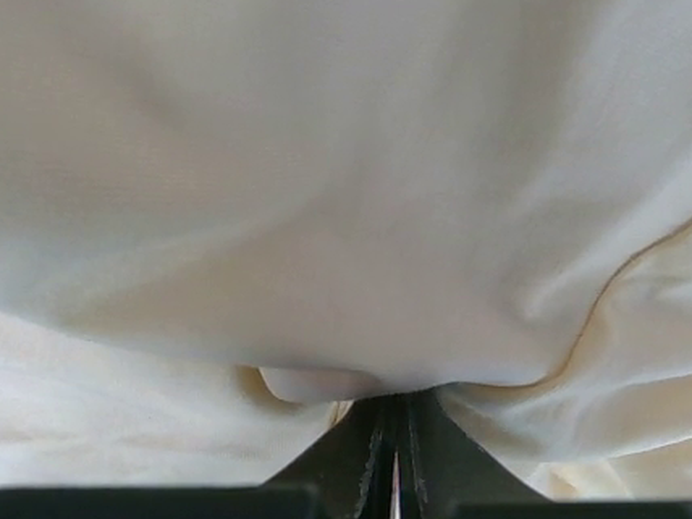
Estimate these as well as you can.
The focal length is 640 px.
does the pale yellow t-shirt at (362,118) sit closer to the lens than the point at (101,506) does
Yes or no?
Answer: no
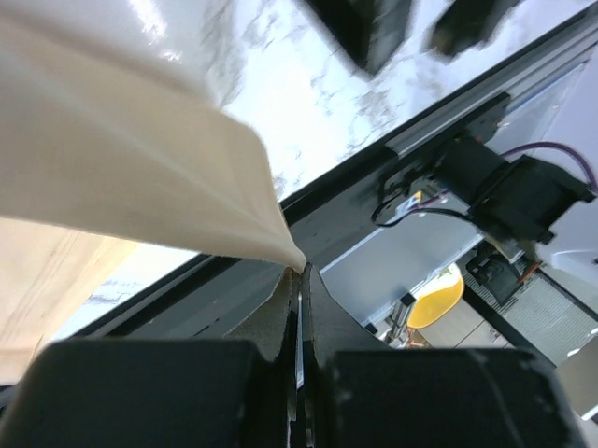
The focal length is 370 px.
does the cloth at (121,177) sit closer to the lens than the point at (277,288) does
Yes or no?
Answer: no
